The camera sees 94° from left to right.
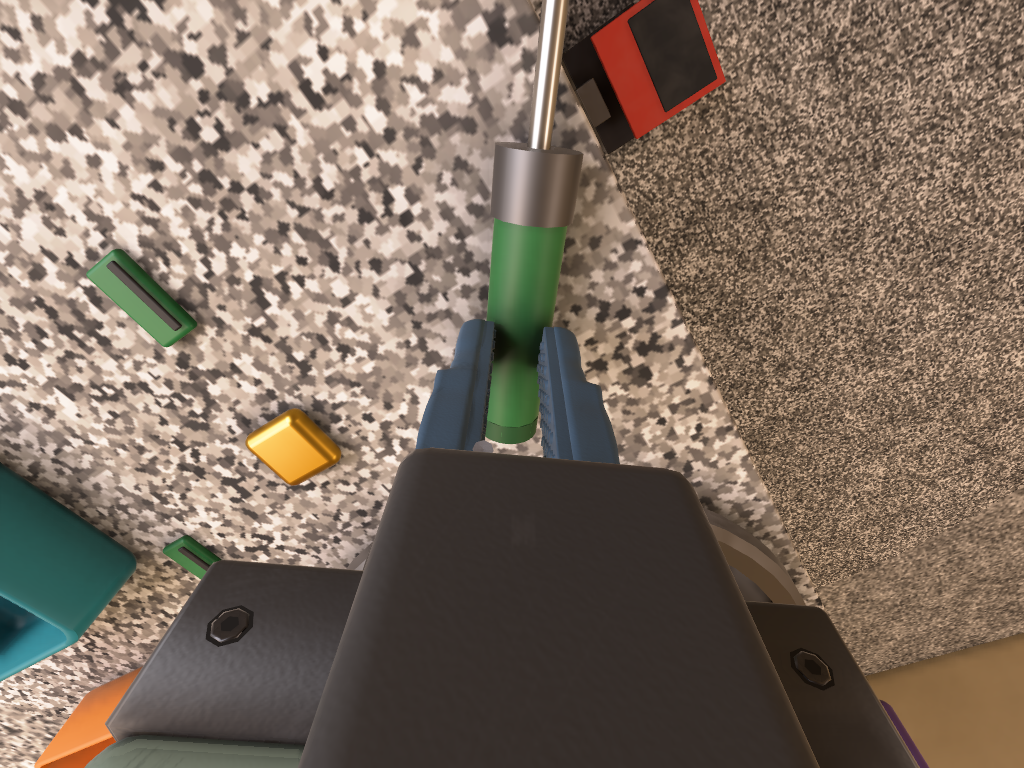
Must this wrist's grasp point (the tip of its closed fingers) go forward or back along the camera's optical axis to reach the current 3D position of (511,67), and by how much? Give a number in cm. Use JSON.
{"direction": "back", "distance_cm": 2.3}

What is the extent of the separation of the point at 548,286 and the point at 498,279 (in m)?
0.017

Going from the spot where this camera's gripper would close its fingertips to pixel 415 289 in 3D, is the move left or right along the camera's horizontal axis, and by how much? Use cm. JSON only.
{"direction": "left", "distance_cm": 3.8}

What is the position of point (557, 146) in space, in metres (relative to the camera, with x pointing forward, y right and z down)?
(0.156, 0.015, -0.077)

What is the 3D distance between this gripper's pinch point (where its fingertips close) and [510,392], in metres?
0.018

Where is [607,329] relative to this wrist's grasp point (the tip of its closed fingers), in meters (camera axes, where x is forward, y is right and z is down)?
(0.020, 0.036, -0.008)

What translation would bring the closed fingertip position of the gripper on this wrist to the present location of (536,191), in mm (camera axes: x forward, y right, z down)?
(-30, 5, -42)

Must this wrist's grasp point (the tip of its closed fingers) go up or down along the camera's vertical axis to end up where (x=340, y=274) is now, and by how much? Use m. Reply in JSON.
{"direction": "up", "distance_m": 0.027}

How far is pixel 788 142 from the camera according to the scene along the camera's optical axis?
821 mm

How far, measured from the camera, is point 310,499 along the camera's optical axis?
0.235m

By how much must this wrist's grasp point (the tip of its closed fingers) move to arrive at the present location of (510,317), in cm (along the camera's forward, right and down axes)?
(-0.8, -0.2, -0.9)

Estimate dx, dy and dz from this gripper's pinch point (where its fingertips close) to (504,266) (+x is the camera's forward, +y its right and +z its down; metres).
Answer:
(-0.015, -0.004, -0.024)

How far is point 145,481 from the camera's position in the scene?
0.230m

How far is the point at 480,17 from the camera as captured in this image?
0.457 ft

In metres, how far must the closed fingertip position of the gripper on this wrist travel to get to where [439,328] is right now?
0.037

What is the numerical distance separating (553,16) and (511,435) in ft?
0.428

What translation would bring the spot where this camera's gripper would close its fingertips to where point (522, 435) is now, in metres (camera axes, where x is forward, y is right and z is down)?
(0.018, 0.002, 0.033)

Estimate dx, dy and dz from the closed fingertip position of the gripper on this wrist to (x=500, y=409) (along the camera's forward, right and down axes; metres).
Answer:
(0.011, -0.006, 0.023)

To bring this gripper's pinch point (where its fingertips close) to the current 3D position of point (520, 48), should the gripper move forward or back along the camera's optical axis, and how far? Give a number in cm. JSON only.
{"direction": "back", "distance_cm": 2.5}

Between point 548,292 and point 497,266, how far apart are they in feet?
0.061
